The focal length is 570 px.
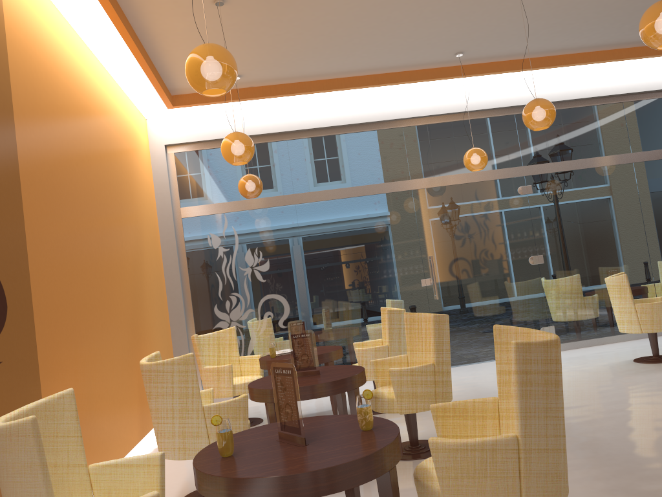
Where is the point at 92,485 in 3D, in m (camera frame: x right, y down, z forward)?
(-1.03, 1.03, 2.49)

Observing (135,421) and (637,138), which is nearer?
(135,421)

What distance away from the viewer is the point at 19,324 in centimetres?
334

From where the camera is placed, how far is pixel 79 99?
197 inches

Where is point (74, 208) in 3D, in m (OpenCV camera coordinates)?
(-2.02, -0.32, 4.50)

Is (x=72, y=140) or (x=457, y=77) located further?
(x=457, y=77)

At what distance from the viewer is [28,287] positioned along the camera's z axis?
353 centimetres

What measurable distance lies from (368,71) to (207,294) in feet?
11.9

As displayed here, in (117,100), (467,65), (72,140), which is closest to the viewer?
(72,140)

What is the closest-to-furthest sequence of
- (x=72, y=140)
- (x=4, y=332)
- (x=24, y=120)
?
1. (x=4, y=332)
2. (x=24, y=120)
3. (x=72, y=140)

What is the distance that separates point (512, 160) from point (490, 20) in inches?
91.9

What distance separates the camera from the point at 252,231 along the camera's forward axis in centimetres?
778

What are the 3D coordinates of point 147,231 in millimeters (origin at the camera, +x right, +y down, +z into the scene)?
(-2217, -207, 6936)

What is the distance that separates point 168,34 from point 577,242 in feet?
19.7

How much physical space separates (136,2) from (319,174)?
11.4ft

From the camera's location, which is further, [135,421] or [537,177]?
[537,177]

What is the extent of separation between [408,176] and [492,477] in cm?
621

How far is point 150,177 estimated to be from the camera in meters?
7.48

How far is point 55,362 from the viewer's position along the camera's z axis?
3786 mm

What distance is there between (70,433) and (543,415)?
196 cm

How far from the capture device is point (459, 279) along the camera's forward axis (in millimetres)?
7956

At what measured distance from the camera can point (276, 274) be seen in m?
7.76

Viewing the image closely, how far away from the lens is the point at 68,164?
4.51 meters
